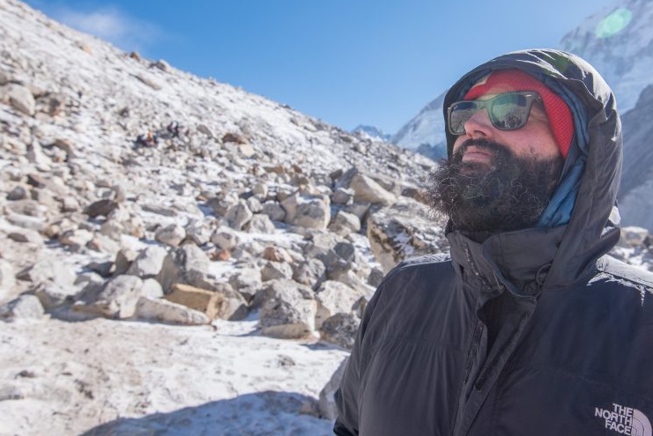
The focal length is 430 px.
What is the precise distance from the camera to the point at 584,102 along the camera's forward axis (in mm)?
1531

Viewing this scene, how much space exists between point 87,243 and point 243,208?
3.11 meters

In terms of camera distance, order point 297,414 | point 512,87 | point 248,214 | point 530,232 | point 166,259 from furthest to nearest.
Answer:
point 248,214 > point 166,259 > point 297,414 > point 512,87 > point 530,232

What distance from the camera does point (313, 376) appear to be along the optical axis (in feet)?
15.7

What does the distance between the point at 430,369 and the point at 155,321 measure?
487 centimetres

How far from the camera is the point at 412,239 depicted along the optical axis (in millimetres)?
7653

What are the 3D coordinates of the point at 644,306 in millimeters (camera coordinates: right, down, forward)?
(1011, 284, 1244)

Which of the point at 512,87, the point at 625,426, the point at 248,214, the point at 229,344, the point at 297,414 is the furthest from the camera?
the point at 248,214

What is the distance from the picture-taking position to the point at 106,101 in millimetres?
17799

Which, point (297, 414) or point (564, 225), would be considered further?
point (297, 414)

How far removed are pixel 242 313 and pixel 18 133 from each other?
8369 mm

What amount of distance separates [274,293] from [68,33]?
26713 millimetres

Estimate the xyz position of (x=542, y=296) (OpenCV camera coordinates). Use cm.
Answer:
(73, 26, 137)

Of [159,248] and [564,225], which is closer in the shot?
[564,225]

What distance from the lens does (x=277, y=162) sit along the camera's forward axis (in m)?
18.8

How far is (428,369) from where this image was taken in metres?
1.53

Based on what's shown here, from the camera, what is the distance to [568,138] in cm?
159

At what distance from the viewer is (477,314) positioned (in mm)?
1433

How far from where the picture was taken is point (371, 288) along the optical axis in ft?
24.2

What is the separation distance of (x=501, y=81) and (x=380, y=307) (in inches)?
46.5

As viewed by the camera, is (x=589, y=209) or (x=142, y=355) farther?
(x=142, y=355)

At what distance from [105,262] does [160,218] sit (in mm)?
2660

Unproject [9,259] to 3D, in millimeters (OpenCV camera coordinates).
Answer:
(-3962, 467, 6399)
